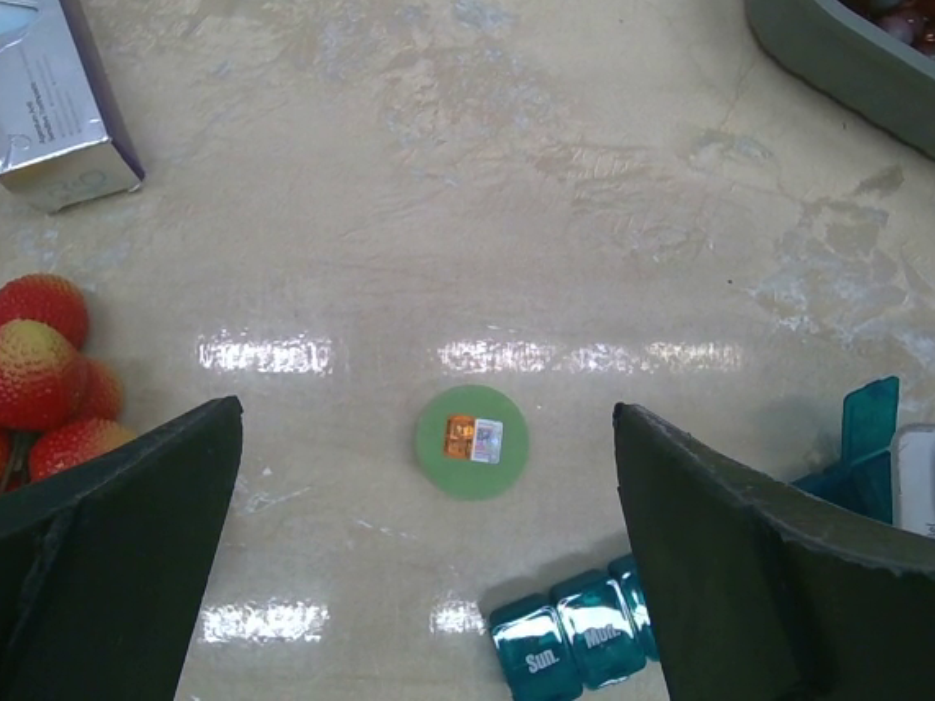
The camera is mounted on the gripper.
the box at (59,151) lateral displacement from the gripper axis	Left: 154 millimeters
forward gap from the gripper tips along the gripper's axis to the grey tray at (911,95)	194 millimeters
